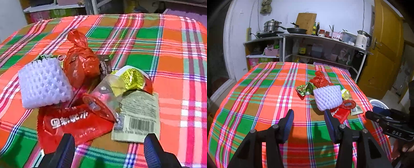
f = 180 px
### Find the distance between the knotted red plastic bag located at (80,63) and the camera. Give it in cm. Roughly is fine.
Close to 23 cm.

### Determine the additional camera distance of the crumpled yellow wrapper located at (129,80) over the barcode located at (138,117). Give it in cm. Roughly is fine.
Around 3 cm deeper.

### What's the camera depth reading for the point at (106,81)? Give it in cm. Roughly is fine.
Close to 23 cm.

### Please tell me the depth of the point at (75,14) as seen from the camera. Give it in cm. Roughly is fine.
Approximately 115 cm.

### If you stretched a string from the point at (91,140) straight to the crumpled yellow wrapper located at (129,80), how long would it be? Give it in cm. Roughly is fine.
My estimate is 9 cm.

